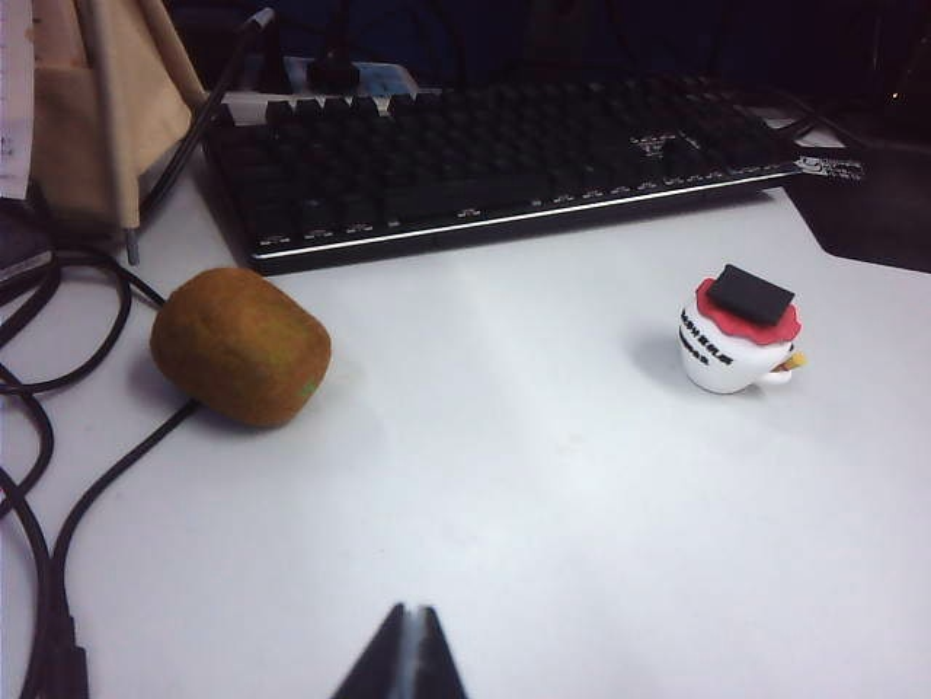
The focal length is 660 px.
[request] Compute the distance between the fingertips and the brown fuzzy kiwi at <242, 347>. Measure in centimetres. Answer in a sentence.
[reply] Distance is 18.0 cm.
[request] In this image, is the black keyboard at <480, 159> less than 70 cm from the tips of the fingers?
[reply] yes
